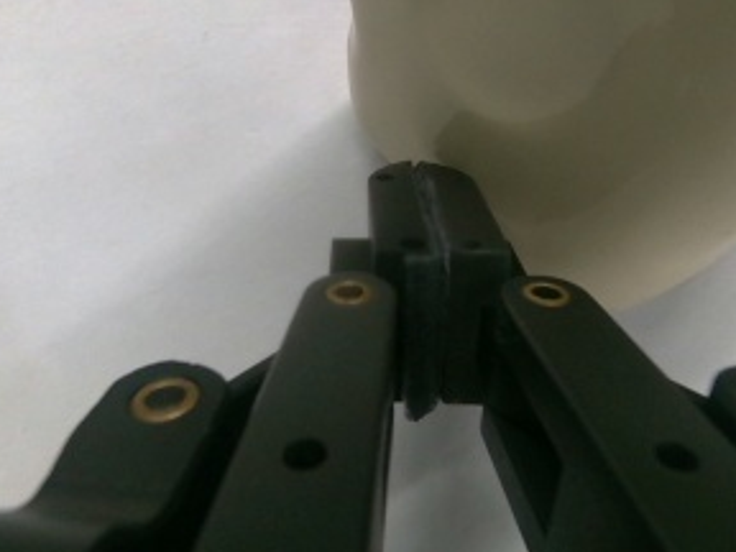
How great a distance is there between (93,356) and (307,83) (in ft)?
0.262

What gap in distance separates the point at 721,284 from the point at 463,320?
0.073 meters

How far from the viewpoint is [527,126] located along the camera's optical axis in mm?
87

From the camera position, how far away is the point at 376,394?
0.202 ft

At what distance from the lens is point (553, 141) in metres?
0.087

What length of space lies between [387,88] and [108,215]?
0.068 meters

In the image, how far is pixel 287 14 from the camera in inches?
5.72

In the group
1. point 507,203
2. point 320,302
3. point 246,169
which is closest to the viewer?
point 320,302

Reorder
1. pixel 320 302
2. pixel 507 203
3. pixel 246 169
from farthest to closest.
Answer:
pixel 246 169
pixel 507 203
pixel 320 302

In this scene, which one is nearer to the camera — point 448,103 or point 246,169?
point 448,103

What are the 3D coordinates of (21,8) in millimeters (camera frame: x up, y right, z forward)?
(70, -90, 144)

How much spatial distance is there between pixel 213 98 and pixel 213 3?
0.031m

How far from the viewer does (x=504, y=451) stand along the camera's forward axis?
8.2 centimetres

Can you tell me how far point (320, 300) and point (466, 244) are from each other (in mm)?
24

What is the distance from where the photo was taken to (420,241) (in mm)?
87

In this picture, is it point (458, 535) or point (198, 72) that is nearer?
point (458, 535)

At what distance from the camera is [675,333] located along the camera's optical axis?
0.116 metres

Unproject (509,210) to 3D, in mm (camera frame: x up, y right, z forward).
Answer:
(12, 27, 103)

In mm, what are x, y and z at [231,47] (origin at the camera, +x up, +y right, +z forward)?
(59, -35, 141)

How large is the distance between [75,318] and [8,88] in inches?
2.53

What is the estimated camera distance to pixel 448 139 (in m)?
0.099

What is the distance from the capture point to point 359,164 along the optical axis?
5.11 inches

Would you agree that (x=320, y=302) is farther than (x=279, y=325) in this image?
No
